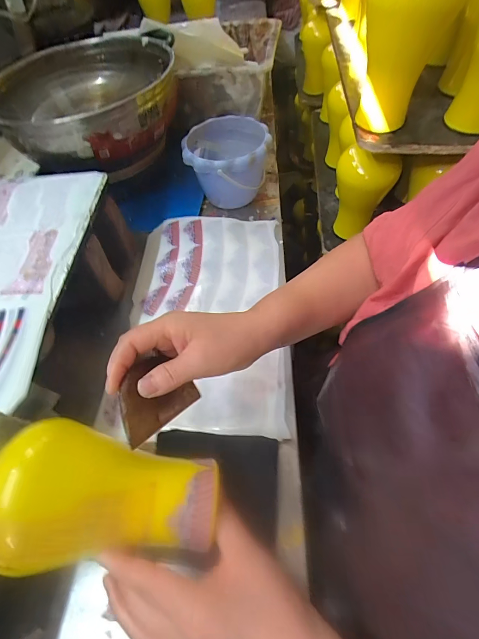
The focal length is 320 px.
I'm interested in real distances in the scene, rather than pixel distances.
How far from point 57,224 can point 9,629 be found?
454 millimetres

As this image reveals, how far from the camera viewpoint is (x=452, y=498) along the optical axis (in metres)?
0.174

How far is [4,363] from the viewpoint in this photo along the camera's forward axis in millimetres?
328

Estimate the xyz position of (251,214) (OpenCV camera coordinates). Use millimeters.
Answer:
(24, -209, 624)

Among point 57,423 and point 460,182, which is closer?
point 460,182

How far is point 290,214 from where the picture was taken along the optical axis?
3.973 ft

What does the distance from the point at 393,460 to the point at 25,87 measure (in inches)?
41.58

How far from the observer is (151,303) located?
1.704 ft

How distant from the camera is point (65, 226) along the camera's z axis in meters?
0.431

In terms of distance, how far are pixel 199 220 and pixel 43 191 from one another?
25.2cm

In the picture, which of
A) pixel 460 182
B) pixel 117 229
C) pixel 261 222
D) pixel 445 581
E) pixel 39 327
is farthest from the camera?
pixel 261 222

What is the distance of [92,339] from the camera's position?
486 millimetres

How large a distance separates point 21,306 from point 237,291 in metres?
0.299

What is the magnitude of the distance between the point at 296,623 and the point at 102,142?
24.54 inches

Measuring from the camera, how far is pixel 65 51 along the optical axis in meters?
0.674

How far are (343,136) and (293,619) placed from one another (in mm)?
728

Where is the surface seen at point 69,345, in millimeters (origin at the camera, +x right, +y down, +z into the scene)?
(-254, 38, 471)

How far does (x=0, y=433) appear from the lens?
0.865 feet

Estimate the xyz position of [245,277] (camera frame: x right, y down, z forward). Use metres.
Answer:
(0.010, -0.072, 0.544)

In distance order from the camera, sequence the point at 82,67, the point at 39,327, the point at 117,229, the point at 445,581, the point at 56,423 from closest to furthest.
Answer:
the point at 445,581, the point at 56,423, the point at 39,327, the point at 117,229, the point at 82,67

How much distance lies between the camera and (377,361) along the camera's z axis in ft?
0.789

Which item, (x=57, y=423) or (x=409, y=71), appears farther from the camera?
(x=409, y=71)

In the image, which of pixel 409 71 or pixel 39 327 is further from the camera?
pixel 409 71
